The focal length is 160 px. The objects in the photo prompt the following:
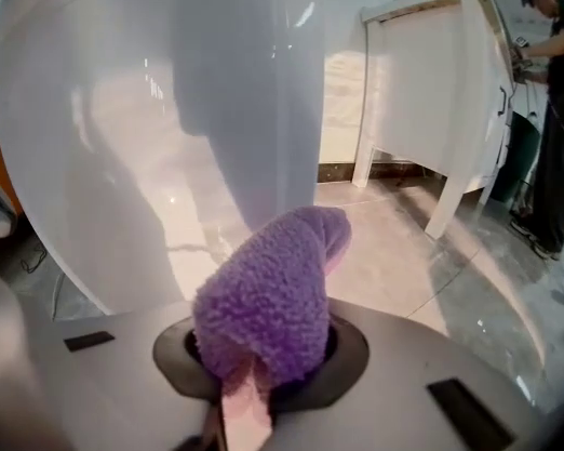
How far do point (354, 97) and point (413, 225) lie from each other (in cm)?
55.3

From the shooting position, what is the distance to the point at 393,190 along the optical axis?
2.318ft

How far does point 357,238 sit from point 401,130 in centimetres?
44.1

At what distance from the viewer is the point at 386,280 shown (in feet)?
1.058

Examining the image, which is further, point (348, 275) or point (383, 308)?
point (348, 275)

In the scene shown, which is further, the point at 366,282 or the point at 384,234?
the point at 384,234

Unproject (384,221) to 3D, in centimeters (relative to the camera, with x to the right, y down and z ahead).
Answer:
(34.0, -0.8, 50.2)

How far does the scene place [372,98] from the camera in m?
0.505

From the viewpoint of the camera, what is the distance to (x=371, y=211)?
55.2 cm

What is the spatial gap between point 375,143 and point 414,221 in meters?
0.348

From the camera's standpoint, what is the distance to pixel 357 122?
608 millimetres

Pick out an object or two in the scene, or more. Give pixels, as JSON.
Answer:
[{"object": "white table", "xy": [443, 69]}, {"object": "cloth", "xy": [270, 302]}, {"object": "standing person", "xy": [563, 91]}]

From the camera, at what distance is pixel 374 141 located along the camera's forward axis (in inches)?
23.15

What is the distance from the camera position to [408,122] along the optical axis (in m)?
0.428

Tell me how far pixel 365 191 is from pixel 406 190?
0.870ft

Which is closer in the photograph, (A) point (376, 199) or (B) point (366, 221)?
(B) point (366, 221)

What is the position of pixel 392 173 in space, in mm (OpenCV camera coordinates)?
(660, -289, 839)

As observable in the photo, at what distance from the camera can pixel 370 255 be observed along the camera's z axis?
15.10 inches
